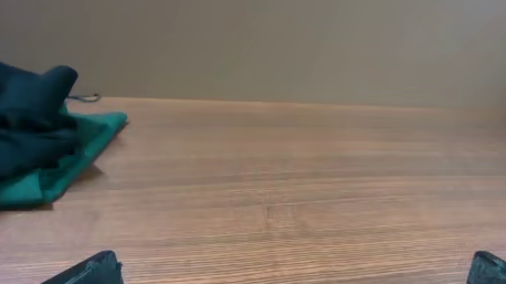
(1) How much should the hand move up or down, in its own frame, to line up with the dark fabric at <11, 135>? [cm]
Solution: 7.4 down
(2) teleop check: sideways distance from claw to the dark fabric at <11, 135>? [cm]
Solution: 28.0 left
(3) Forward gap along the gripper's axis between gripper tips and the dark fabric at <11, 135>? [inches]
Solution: 9.6
